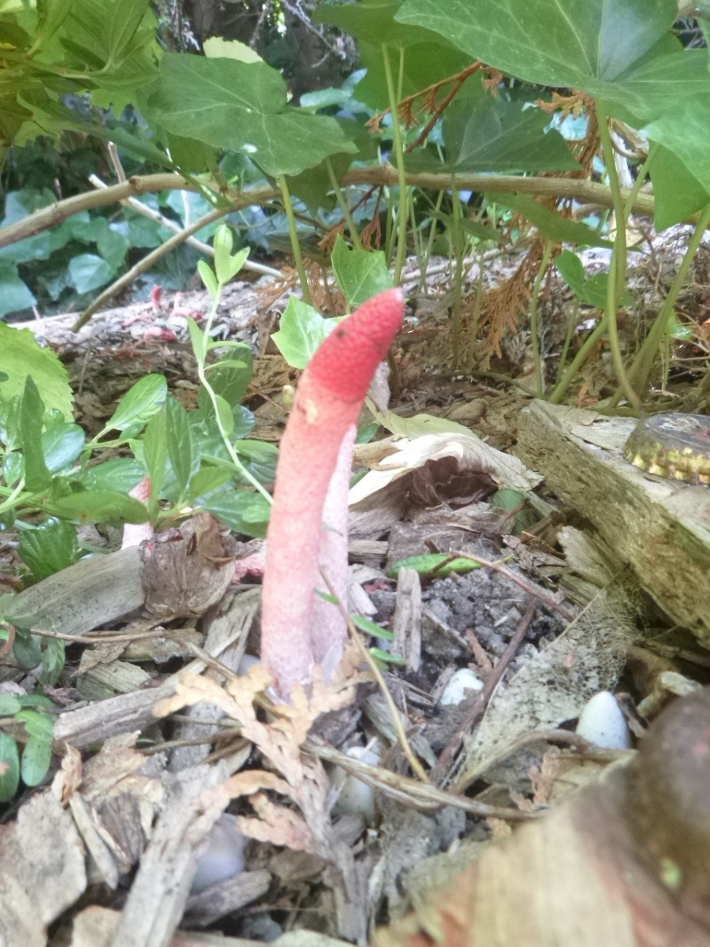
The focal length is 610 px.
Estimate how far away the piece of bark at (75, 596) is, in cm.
17.9
